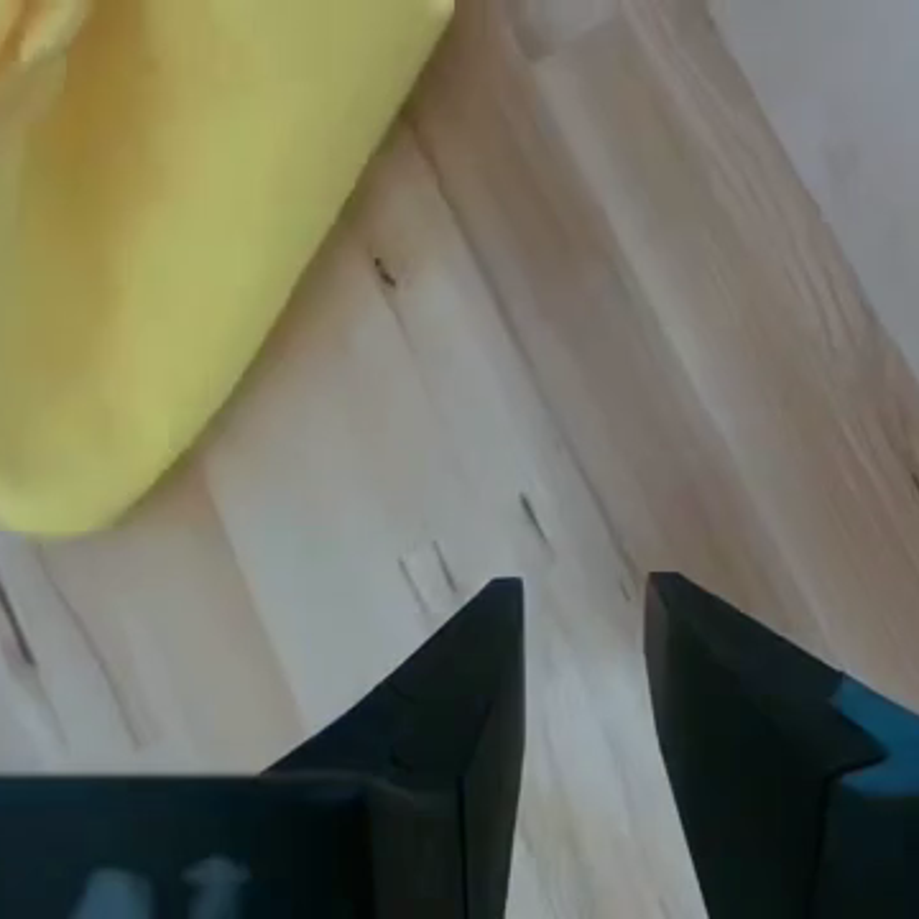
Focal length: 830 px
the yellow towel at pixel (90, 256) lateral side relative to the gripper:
left
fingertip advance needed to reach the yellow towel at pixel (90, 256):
12 cm
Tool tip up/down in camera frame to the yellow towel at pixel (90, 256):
up
